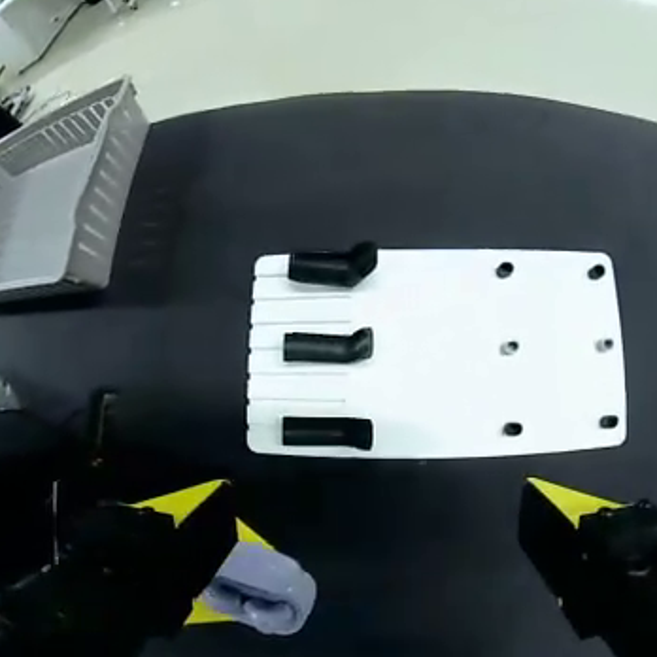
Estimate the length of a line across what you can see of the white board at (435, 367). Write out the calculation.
Physical span ≈ 15.6 cm
Opposite edges: (433, 252), (437, 458)
Apparent span = √((437 − 433)² + (458 − 252)²) = 206 px
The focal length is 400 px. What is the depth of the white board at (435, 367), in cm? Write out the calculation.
Depth = focal length × physical span ÷ apparent span = 400 × 15.6 ÷ 206 = 30.3 cm
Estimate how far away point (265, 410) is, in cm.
29.1
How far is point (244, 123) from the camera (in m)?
0.347
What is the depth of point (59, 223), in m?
0.348
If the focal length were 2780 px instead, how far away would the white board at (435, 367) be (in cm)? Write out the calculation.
Depth = focal length × physical span ÷ apparent span = 2780 × 15.6 ÷ 206 = 210.5 cm
